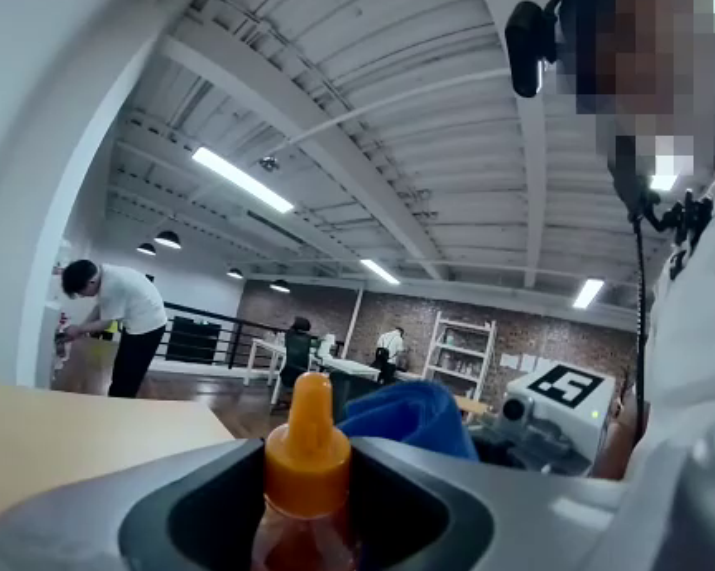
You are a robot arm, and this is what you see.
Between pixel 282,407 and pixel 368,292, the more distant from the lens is pixel 368,292.
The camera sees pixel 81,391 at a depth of one hundred twenty-nine centimetres.
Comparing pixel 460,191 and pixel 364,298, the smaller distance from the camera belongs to pixel 460,191.
